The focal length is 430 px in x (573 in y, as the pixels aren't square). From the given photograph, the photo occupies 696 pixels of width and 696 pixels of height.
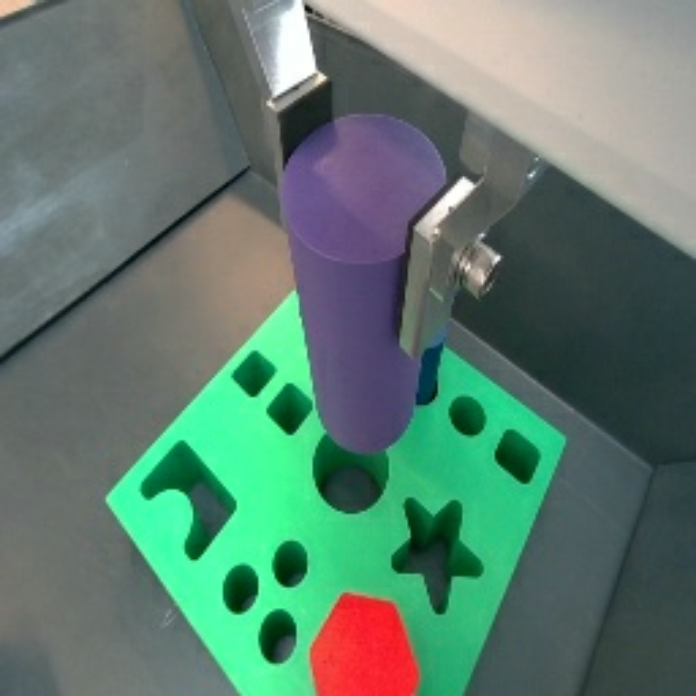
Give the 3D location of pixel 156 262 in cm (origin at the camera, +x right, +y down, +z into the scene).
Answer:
(-20.1, -7.0, 46.2)

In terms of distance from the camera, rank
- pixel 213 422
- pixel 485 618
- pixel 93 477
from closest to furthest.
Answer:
pixel 485 618 → pixel 213 422 → pixel 93 477

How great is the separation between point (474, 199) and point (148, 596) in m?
0.304

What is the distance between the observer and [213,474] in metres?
0.293

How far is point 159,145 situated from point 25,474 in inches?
11.48

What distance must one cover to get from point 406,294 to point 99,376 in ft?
1.182

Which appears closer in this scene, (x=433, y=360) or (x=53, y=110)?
(x=433, y=360)

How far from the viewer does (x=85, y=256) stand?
1.433ft

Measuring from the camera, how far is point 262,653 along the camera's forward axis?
0.241 m

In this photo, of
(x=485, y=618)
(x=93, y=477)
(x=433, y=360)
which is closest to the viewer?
(x=485, y=618)

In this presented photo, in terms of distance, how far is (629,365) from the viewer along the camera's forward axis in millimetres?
323

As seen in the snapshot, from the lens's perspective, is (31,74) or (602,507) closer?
(602,507)

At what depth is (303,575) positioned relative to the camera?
0.303m

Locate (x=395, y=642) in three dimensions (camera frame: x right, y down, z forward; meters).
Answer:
(0.025, 0.101, 0.193)

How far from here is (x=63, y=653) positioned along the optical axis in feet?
0.929

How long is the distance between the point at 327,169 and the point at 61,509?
0.323 metres

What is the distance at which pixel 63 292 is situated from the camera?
16.71 inches

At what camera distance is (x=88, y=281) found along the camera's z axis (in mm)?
436

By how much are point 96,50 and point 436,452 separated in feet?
1.556

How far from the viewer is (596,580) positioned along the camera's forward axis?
30.2 cm

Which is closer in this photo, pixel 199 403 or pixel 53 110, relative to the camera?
pixel 199 403

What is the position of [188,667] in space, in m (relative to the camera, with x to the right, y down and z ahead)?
(-0.100, 0.159, 0.279)

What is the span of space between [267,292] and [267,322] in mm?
90
